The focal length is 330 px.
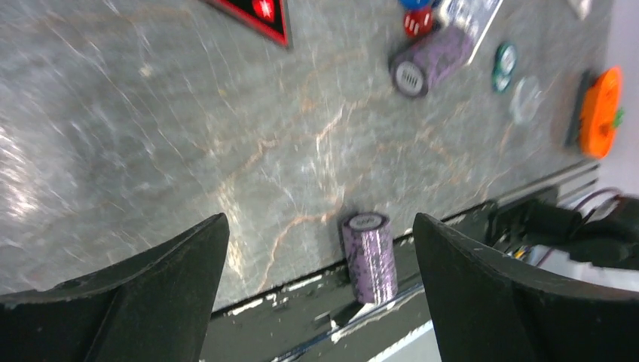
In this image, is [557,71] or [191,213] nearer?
[191,213]

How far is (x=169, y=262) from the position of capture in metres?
0.093

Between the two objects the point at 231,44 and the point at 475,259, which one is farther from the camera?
the point at 231,44

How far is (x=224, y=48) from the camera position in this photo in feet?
0.655

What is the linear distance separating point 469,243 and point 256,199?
15.7 centimetres

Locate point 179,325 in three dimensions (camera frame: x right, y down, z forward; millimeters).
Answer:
(-45, 44, 99)

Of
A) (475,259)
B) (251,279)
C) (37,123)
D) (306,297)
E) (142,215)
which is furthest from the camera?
(306,297)

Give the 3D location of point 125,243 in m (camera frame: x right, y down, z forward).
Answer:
(-0.116, 0.036, 0.188)

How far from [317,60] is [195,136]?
0.103 m

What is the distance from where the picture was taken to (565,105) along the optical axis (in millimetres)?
496

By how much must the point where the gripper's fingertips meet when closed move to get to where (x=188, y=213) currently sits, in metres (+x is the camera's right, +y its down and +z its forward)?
(-0.084, 0.001, 0.056)

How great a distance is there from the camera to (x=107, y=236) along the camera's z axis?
0.597ft

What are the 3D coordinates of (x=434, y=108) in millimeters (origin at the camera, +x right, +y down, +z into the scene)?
(108, -73, 321)

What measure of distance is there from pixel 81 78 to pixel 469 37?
277mm

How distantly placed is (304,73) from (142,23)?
103mm

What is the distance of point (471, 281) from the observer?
0.092m

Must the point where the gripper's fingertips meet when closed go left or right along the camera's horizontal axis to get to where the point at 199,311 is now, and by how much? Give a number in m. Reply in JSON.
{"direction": "left", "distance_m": 0.042}

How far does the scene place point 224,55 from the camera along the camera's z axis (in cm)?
20.0

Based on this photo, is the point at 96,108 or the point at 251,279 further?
the point at 251,279

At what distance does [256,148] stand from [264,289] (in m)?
0.108

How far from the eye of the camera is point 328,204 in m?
0.268

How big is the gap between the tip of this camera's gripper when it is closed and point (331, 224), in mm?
126

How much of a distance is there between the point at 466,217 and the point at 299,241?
0.231m

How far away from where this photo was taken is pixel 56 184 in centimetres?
16.5

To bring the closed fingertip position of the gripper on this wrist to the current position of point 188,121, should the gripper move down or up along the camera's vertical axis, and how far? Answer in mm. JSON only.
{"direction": "up", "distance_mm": 55}

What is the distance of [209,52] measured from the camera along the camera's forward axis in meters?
0.195

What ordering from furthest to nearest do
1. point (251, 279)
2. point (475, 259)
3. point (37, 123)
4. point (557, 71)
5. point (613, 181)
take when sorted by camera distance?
point (613, 181) > point (557, 71) > point (251, 279) > point (37, 123) > point (475, 259)
